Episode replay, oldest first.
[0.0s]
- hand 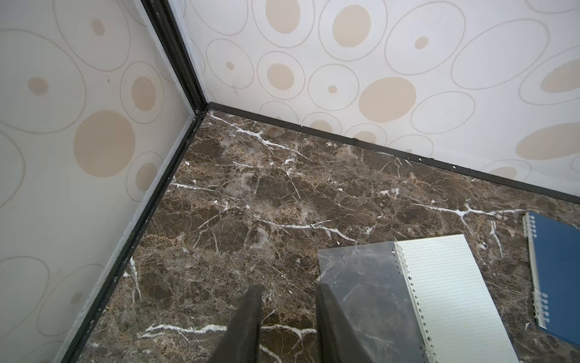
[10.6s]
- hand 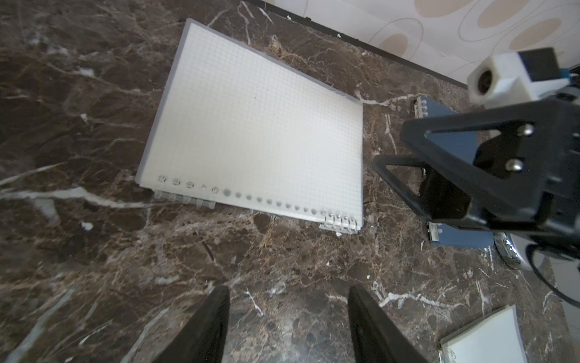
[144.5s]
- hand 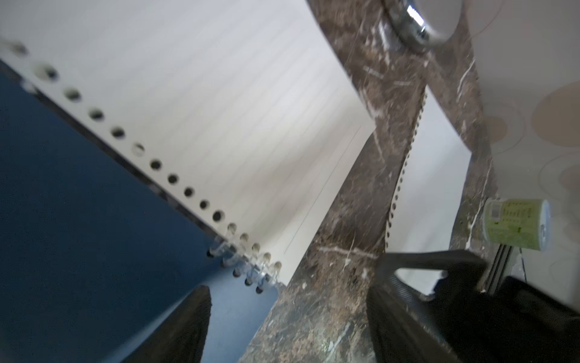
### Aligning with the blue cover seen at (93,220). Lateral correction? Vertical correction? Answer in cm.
9 cm to the left, then 3 cm up

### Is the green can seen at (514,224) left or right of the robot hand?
Right

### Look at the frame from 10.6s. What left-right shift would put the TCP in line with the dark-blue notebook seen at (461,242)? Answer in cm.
25 cm to the right

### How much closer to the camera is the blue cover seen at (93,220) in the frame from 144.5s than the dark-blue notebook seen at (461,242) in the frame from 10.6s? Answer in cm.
21 cm

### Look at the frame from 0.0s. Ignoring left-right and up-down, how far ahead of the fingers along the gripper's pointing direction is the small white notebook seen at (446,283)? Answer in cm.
19 cm

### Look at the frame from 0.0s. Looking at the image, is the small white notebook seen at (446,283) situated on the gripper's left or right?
Right

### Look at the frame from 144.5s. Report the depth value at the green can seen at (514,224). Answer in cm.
31 cm

